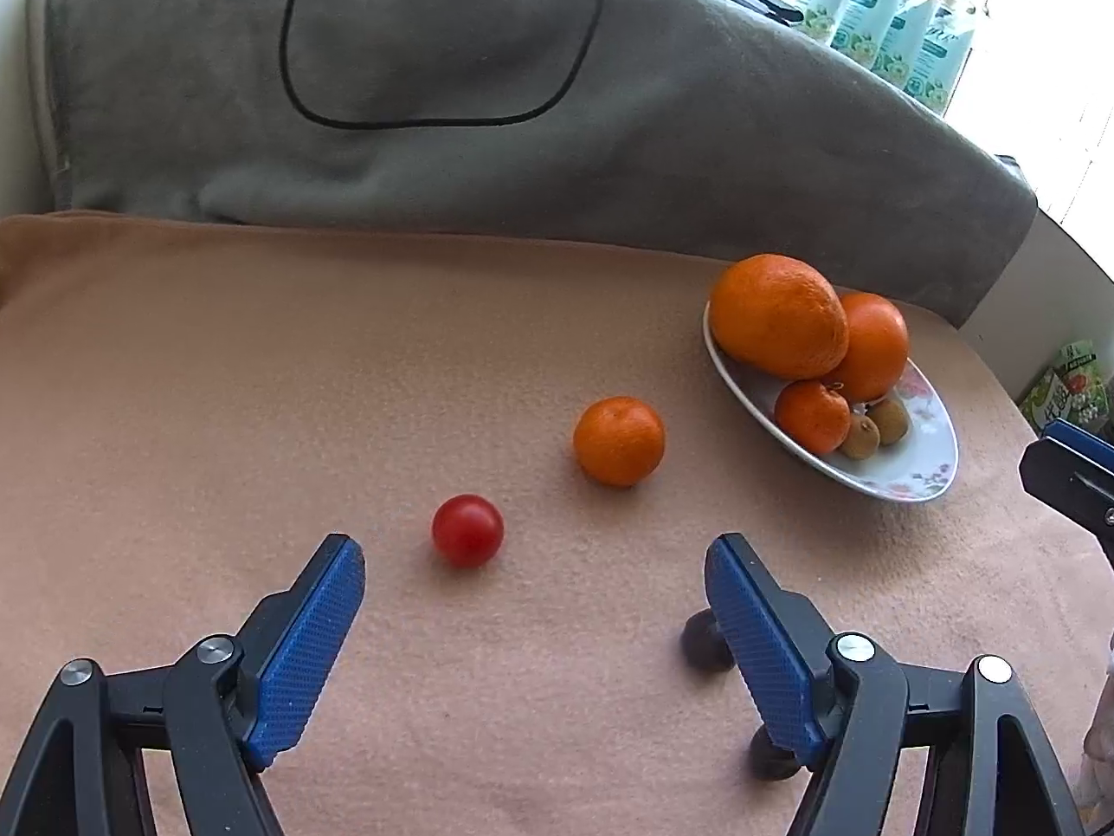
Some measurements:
When the flowered plate at (x=917, y=469) is moved to the small red tomato at (x=466, y=528), does it go right or left in the photo?
left

Is the small red tomato at (x=466, y=528) wider than what fits between fingers that open to 4 cm?
no

